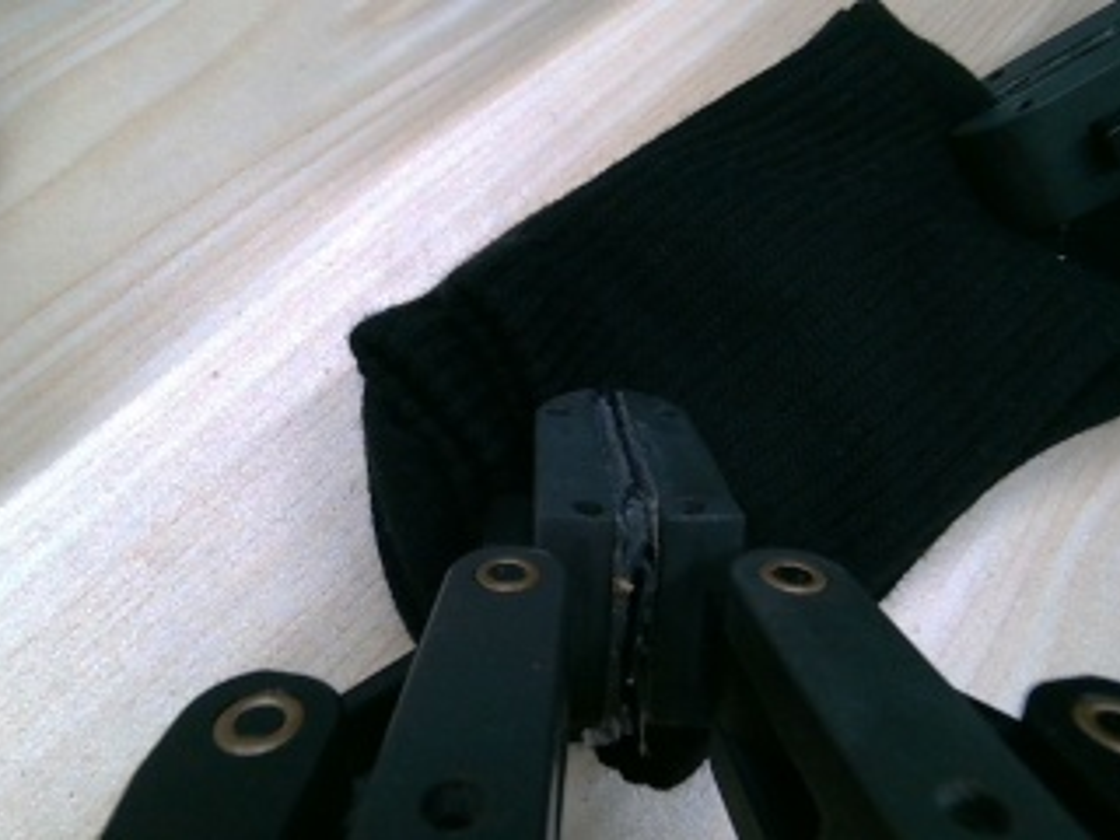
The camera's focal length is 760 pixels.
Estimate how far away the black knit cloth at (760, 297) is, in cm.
12.0
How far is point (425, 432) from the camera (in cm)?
9.8
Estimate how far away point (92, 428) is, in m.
0.118
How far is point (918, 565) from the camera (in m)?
0.117
